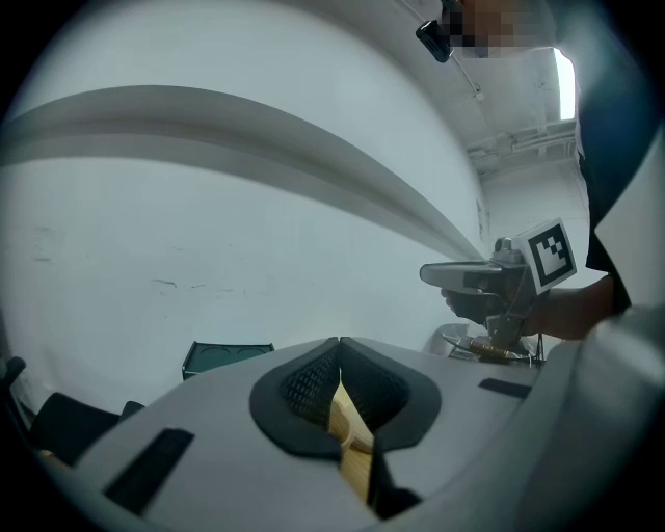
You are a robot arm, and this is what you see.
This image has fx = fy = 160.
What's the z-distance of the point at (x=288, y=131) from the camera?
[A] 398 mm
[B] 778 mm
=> A
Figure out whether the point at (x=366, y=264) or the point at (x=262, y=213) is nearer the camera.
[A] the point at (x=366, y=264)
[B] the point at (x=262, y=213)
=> B
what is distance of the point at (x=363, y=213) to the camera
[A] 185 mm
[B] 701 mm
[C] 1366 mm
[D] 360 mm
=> B
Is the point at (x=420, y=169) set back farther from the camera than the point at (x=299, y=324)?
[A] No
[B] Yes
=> B
